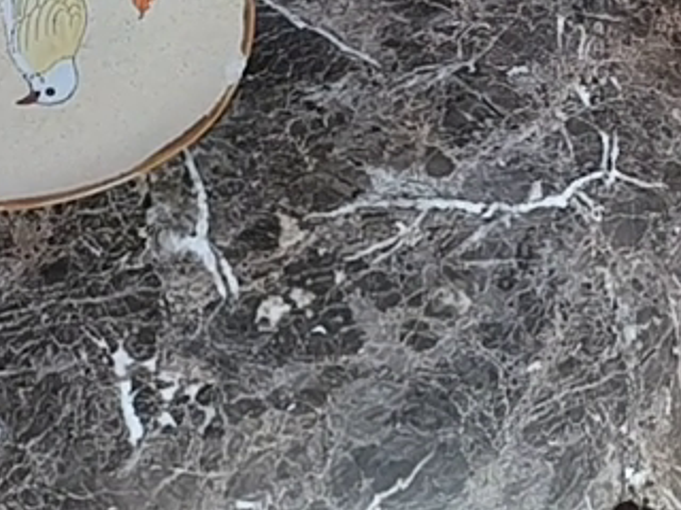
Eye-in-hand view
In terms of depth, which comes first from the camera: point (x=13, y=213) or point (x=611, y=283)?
point (x=13, y=213)
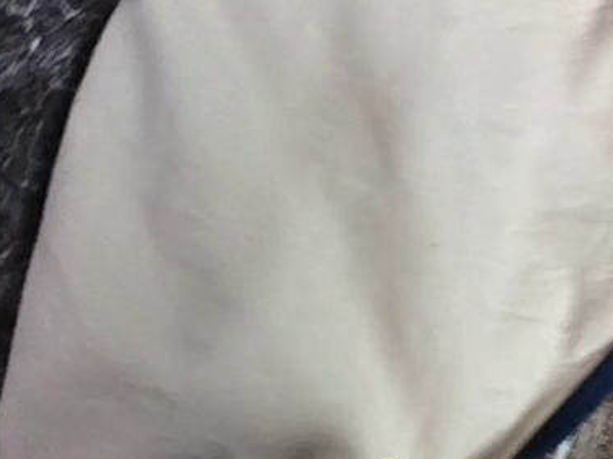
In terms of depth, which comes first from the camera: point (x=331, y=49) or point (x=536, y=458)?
point (x=331, y=49)
